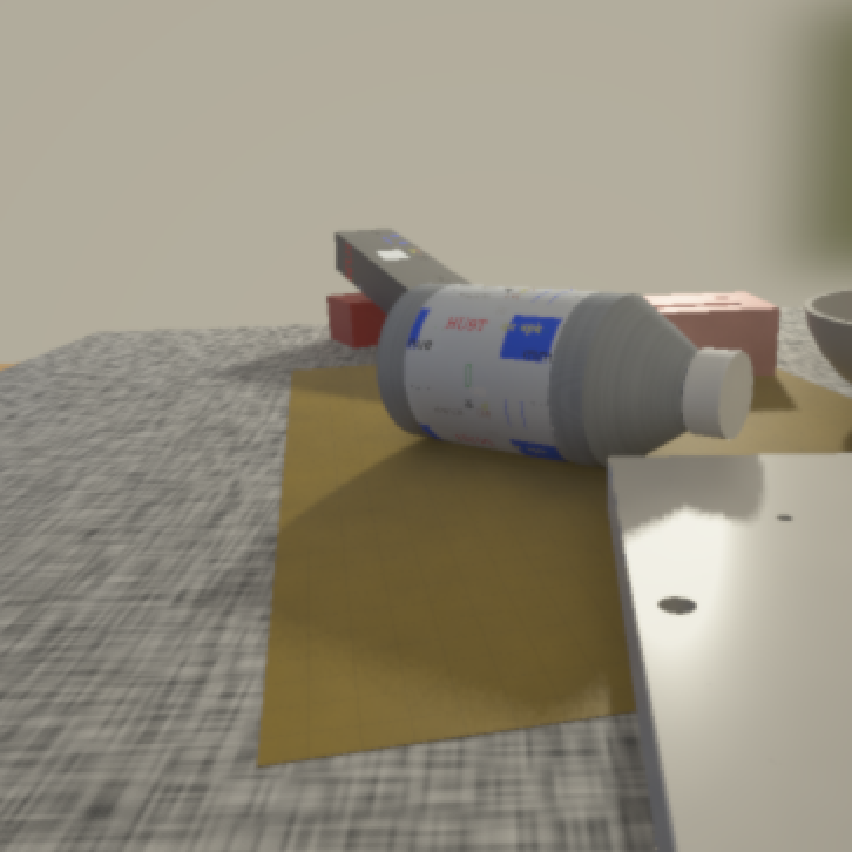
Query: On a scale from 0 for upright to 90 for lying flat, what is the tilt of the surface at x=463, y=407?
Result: Roughly 15°.
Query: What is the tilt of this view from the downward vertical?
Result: Roughly 75°.
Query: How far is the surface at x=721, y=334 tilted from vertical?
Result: Roughly 0°.
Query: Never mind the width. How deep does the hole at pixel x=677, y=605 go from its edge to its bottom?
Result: Roughly 4 mm.
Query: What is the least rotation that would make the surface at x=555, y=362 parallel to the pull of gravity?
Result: Roughly 22°.
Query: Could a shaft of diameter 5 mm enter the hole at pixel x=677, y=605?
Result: Yep.
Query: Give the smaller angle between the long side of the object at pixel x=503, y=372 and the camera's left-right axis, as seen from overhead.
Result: Roughly 40°.
